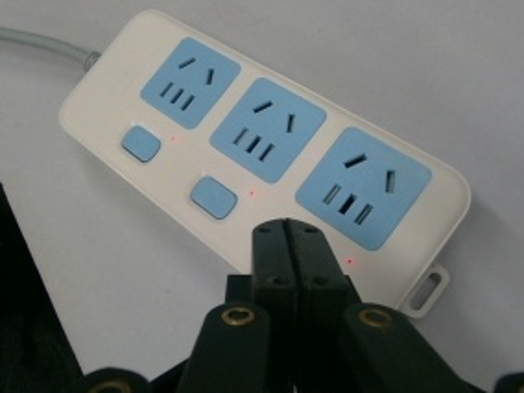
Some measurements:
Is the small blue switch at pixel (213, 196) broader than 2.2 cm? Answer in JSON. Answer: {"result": false}
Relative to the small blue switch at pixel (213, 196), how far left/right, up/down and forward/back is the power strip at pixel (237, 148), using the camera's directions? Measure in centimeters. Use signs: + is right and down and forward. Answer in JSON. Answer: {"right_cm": 0.9, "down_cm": -1.8, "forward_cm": 0.2}
